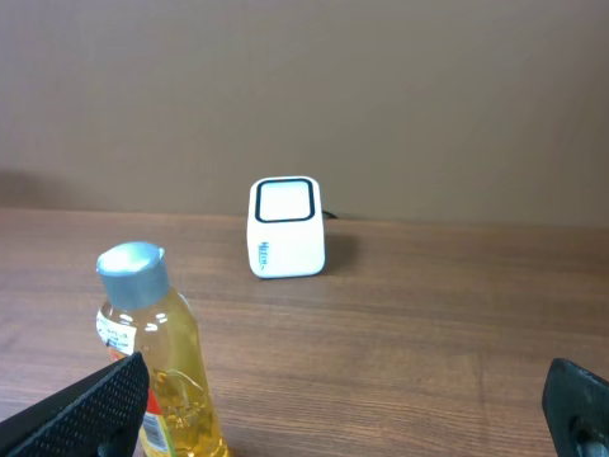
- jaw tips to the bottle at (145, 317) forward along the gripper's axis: 9.7 cm
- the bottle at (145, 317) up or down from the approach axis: down
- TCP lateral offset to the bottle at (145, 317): 10.2 cm to the left
